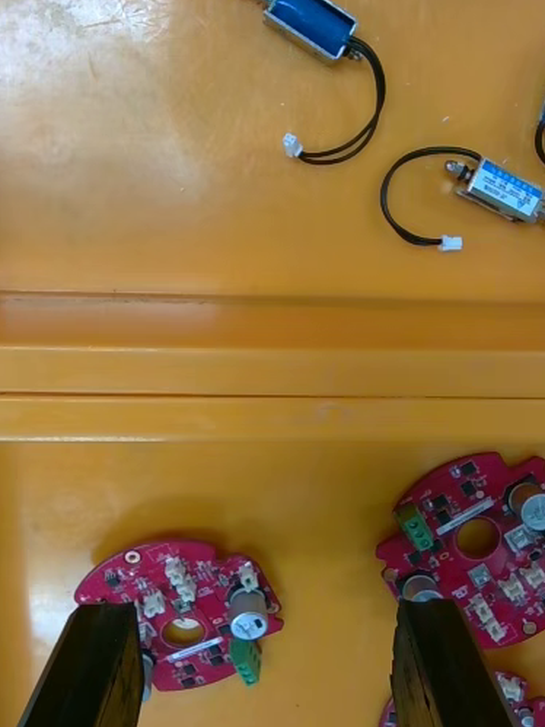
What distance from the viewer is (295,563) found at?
0.870 feet

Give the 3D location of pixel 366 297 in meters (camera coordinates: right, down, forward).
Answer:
(0.038, -0.027, 0.234)

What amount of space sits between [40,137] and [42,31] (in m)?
0.04

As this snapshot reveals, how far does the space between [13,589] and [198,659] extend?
3.59 inches

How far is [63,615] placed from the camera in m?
0.27

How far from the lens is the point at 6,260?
22.3 centimetres

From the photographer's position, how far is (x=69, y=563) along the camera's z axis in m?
0.26

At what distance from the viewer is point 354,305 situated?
0.762 feet

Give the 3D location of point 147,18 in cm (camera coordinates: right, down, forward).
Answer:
(-4.5, -12.5, 20.2)

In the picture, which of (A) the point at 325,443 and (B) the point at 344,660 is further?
(B) the point at 344,660

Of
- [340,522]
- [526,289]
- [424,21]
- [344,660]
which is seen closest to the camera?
[424,21]

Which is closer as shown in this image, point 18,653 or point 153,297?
point 153,297

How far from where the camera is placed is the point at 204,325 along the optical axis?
196mm

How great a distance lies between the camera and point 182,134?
213 mm

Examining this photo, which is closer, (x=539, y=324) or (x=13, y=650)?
(x=539, y=324)

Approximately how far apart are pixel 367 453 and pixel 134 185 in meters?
0.15

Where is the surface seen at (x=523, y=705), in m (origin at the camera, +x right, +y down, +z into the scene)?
(0.122, 0.167, 0.280)

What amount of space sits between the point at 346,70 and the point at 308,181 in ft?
0.14

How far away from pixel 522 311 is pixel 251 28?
0.15 meters

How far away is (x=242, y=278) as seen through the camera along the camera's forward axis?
22.9 centimetres

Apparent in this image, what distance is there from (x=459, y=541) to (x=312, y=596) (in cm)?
7.3

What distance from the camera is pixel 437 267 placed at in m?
0.23

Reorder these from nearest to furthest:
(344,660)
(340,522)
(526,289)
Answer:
(526,289) → (340,522) → (344,660)
